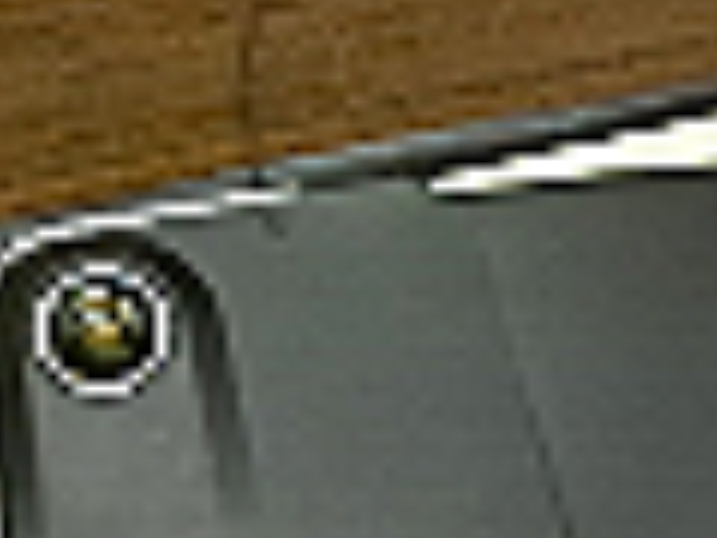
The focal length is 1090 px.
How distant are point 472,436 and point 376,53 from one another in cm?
44.6

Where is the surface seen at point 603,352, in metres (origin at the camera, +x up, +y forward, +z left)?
(-0.041, 0.527, -0.121)

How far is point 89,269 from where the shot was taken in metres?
0.46

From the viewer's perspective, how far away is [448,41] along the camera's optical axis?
858 mm

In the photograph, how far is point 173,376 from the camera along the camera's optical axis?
0.46 meters

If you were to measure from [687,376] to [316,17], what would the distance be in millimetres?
435

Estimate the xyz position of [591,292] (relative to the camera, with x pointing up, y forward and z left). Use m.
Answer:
(-0.012, 0.542, -0.118)

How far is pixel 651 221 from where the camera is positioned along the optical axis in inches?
22.41

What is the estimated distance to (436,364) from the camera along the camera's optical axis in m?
0.48

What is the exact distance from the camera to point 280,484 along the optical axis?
44.7cm

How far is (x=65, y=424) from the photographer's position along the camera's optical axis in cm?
44.3

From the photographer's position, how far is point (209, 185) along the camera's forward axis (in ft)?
2.52

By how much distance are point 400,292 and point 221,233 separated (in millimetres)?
84

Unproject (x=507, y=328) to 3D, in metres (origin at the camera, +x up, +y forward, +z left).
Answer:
(-0.027, 0.485, -0.068)

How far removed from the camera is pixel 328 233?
19.58 inches

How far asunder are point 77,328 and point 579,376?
0.768 ft

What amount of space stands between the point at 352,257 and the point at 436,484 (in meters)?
0.11
